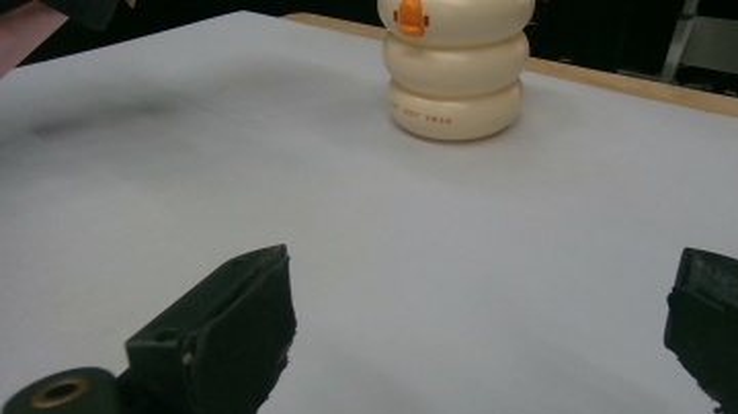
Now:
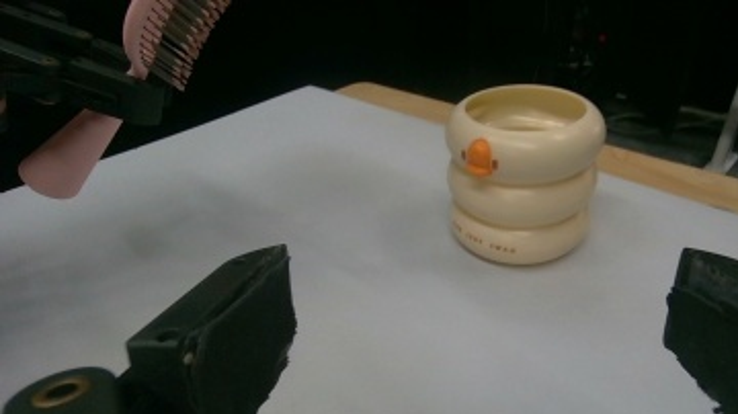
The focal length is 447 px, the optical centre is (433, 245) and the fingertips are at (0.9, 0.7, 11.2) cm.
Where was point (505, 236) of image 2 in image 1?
[440, 108]
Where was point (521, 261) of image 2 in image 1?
[458, 136]
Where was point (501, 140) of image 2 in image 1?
out of view
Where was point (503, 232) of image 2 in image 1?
[438, 103]
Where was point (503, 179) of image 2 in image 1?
[436, 40]
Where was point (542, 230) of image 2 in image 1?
[477, 101]
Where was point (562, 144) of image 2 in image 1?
[492, 2]
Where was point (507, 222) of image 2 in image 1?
[442, 91]
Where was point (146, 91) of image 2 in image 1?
out of view
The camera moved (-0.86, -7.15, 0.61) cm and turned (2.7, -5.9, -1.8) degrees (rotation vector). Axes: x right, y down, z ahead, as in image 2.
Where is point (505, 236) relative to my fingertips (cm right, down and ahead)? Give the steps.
In image 1: (440, 108)
Lens distortion: small
Without the rotation = (440, 108) rotated by (-2.7, 5.9, 1.8) degrees = (490, 131)
Shift in y = 131 - 236 = -105 px
Pixels from centre = 131 - 245 = -114 px
Depth = (focal length * move down - pixels from centre * move ahead) / shift = (447 * (-7.15) - (-114) * 0.61) / (-105) = (-3196.05 - (-69.54)) / (-105) = -3126.51 / (-105) = 29.8 cm
Right of the camera = (x - centre x) * depth / focal length = (505 - 433) * 29.8 / 447 = 4.8 cm
Down from the camera = (y - centre y) * depth / focal length = (236 - 245) * 29.8 / 447 = -0.6 cm
From the fingertips = (right, down, depth) - fingertips = (4.8, -0.6, 29.8) - (0.9, 0.7, 11.2) = (3.9, -1.3, 18.6) cm
If I closed now, would that point be between the fingertips? no
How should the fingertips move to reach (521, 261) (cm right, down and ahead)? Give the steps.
In image 1: (458, 136)
Lens distortion: small
Without the rotation = (458, 136) rotated by (-2.7, 5.9, 1.8) degrees = (507, 159)
Shift in y = 159 - 261 = -102 px
Pixels from centre = 159 - 245 = -86 px
Depth = (focal length * move down - pixels from centre * move ahead) / shift = (447 * (-7.15) - (-86) * 0.61) / (-102) = (-3196.05 - (-52.46)) / (-102) = -3143.59 / (-102) = 30.8 cm
Right of the camera = (x - centre x) * depth / focal length = (521 - 433) * 30.8 / 447 = 6.1 cm
Down from the camera = (y - centre y) * depth / focal length = (261 - 245) * 30.8 / 447 = 1.1 cm
From the fingertips = (right, down, depth) - fingertips = (6.1, 1.1, 30.8) - (0.9, 0.7, 11.2) = (5.2, 0.4, 19.6) cm
If I closed now, would that point be between the fingertips? no
